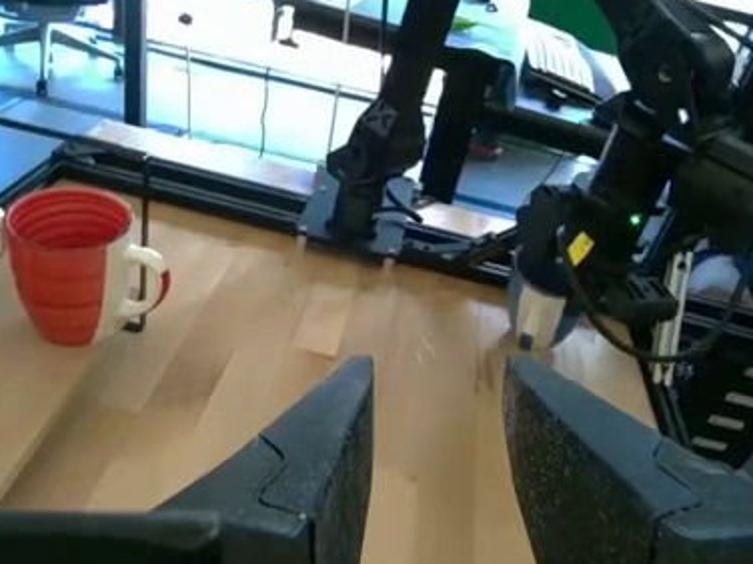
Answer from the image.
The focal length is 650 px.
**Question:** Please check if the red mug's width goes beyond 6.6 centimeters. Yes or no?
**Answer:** Yes

